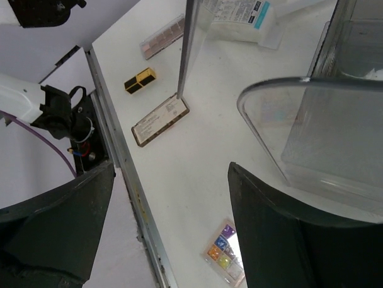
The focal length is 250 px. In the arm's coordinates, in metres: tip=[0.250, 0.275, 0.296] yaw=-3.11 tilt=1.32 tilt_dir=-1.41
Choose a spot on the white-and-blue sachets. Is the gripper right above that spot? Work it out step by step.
White-and-blue sachets: pixel (244, 13)
Where the gripper would land: (257, 215)
Gap right in the image ≈ 0.027 m (as if seen from straight overhead; perspective puts the point's pixel left of the landing spot)
Gap up in the image ≈ 0.358 m
Image right, in the arm's axes = (cos(yaw), sin(yaw)) = (cos(-3.11), sin(-3.11)) = (-1.000, -0.032)
Image up, in the arm's axes = (-sin(yaw), cos(yaw)) = (0.032, -1.000)
Move = gap right × image right + gap up × image up = 0.027 × (-1.000, -0.032) + 0.358 × (0.032, -1.000) = (-0.016, -0.359) m
Target = tip + move = (0.250, 0.275) + (-0.016, -0.359) = (0.234, -0.084) m
Length of the move = √((-0.016)² + (-0.359)²) = 0.359 m
Lined up (within 0.02 m)? 0.359 ≥ 0.02, so no
